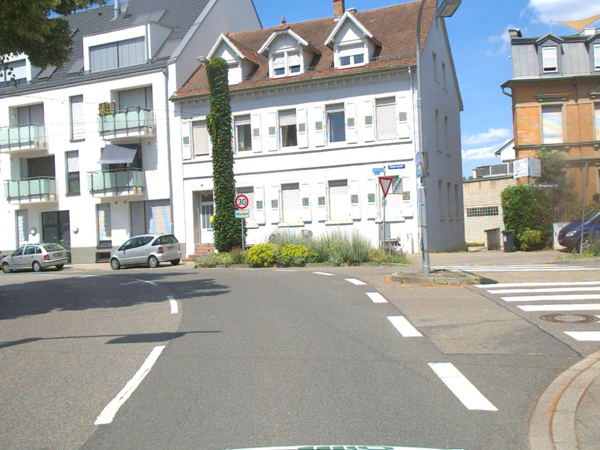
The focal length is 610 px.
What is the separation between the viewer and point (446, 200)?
110ft

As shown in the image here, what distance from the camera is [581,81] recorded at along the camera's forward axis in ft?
98.4

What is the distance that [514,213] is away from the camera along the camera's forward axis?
26558 mm

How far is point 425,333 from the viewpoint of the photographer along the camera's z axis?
7775 millimetres

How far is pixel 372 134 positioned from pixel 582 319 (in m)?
21.6

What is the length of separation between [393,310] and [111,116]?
28644 mm

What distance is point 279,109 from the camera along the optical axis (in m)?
31.0

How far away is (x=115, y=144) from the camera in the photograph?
34.9m

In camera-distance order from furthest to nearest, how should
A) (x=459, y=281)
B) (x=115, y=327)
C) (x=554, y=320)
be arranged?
(x=459, y=281) > (x=115, y=327) > (x=554, y=320)

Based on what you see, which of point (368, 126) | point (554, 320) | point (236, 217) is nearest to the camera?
point (554, 320)

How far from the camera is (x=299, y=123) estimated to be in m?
30.4

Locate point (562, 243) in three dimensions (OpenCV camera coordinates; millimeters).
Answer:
(11047, 744, 25217)

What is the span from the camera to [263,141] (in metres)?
31.3

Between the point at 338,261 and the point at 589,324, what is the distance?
46.8ft

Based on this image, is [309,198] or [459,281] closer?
[459,281]

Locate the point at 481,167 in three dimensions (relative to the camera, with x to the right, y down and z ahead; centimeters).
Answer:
(1776, -533, 5884)

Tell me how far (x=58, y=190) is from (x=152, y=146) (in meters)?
7.19

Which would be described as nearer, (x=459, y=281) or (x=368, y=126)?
(x=459, y=281)

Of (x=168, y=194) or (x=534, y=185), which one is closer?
(x=534, y=185)

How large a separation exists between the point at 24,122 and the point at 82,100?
17.1ft

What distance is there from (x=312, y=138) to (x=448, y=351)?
949 inches

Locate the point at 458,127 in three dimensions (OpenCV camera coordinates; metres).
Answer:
(10.04, -5.90, 38.11)

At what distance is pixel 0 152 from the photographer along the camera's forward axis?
36912mm
